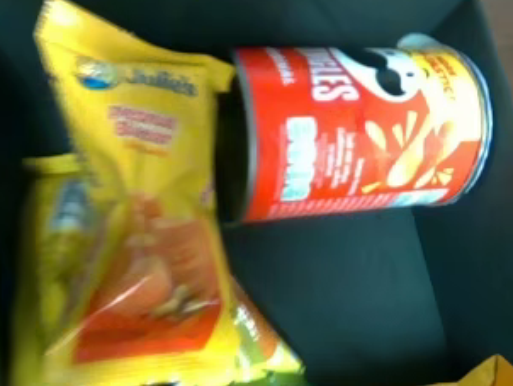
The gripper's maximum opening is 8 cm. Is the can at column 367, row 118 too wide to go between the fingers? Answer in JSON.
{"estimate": false}
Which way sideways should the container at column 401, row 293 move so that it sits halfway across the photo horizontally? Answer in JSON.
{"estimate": "left"}
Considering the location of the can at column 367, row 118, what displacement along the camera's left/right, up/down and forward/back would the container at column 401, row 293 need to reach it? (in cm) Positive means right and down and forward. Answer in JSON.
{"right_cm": -2.9, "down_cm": -6.7, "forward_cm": -6.6}
